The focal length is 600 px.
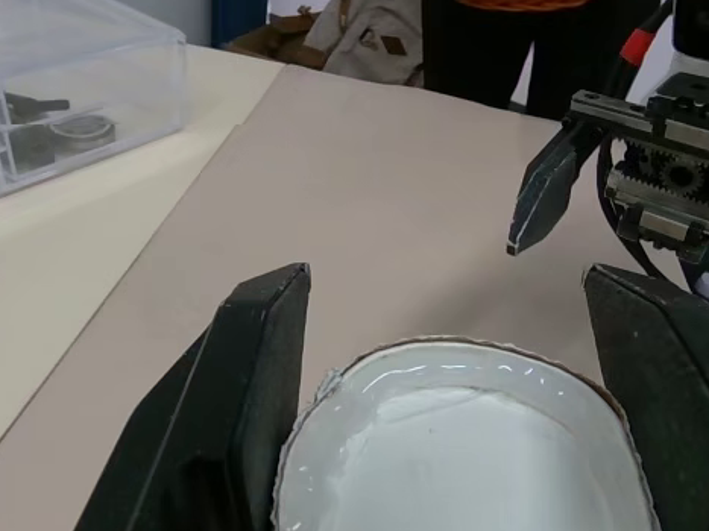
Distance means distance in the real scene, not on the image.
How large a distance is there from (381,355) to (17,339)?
1.022 ft

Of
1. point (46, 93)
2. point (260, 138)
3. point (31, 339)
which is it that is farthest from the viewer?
point (260, 138)

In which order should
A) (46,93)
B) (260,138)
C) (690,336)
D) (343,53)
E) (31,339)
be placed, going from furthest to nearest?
(343,53)
(260,138)
(46,93)
(31,339)
(690,336)

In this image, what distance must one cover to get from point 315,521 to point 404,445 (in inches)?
0.58

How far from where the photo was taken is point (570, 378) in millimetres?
85

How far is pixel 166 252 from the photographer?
1.349ft

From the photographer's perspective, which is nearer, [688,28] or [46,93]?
[688,28]

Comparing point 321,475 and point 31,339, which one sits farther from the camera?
point 31,339

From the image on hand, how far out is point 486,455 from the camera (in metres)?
0.081

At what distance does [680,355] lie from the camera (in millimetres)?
68

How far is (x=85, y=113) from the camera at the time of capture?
0.462 m

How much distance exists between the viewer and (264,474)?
7.4cm

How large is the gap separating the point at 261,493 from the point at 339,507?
0.42 inches

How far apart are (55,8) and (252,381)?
1.731 ft

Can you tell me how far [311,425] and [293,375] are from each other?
0.015 meters

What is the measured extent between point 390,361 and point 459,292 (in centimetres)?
32.8

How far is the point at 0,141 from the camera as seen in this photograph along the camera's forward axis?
1.371ft

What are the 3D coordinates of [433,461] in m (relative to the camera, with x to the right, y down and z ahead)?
(0.011, 0.026, 0.080)

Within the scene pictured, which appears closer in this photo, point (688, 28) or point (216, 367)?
point (216, 367)

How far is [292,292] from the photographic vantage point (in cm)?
9.4

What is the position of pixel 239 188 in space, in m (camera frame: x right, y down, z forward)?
(-0.091, -0.061, 0.485)

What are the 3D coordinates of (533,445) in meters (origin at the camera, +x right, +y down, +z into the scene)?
(0.025, 0.025, 0.081)

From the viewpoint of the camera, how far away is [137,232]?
1.389 feet
